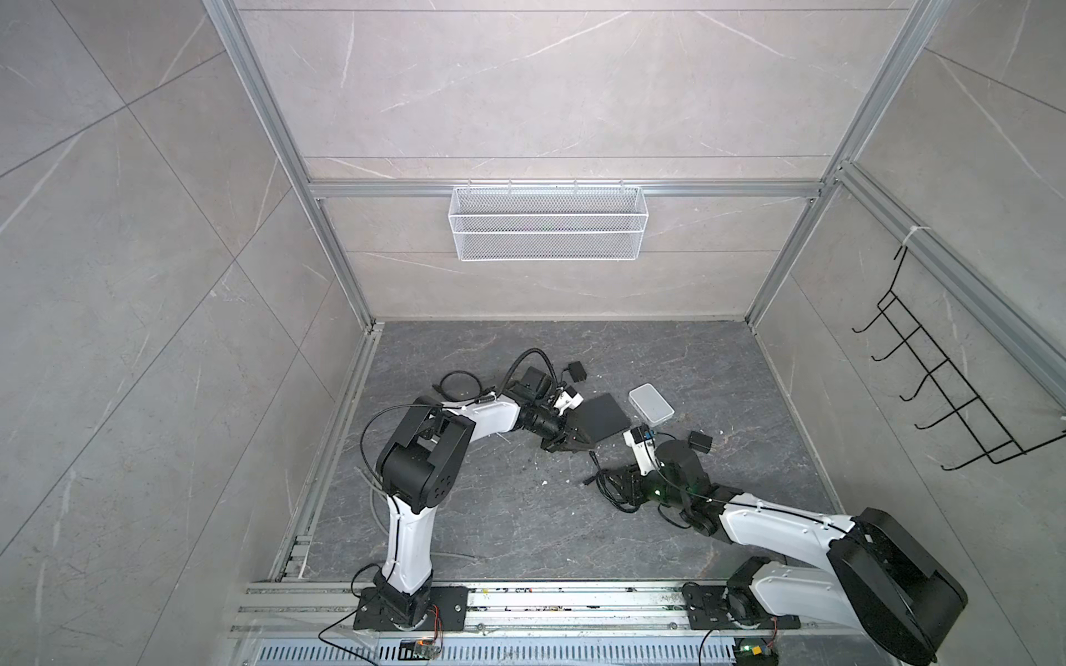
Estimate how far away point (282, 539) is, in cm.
87.8
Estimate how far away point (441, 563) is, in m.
0.807
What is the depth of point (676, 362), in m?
1.136
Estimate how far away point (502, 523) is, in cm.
85.3
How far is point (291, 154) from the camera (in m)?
0.862
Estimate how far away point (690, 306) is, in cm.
124.0
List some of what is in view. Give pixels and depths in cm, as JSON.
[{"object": "black power adapter with cord", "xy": [577, 371], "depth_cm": 109.8}, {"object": "white rectangular box", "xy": [654, 408], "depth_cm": 101.1}, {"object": "small black coiled cable", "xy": [438, 387], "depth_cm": 106.2}, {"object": "black wire hook rack", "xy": [892, 314], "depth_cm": 79.7}, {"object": "white wire mesh basket", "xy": [608, 227], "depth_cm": 90.9}]
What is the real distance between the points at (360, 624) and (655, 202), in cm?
107.9
